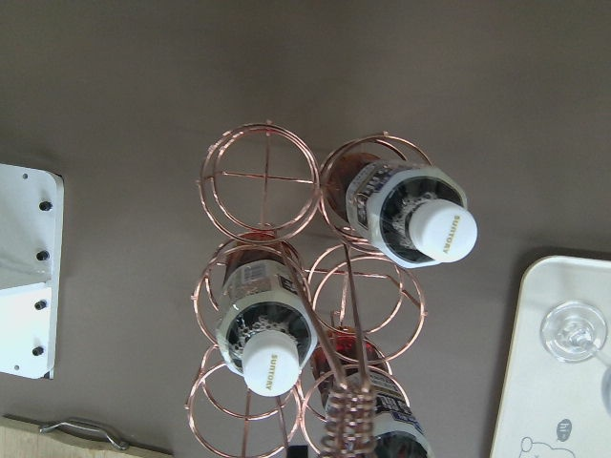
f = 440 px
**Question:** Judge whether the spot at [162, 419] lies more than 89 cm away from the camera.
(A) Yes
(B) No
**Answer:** B

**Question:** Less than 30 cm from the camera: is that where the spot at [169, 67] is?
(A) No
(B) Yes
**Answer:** A

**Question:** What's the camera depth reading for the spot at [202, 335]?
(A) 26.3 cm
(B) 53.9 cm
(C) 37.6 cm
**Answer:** B

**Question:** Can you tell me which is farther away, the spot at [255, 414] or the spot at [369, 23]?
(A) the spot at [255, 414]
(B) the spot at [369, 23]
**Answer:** A

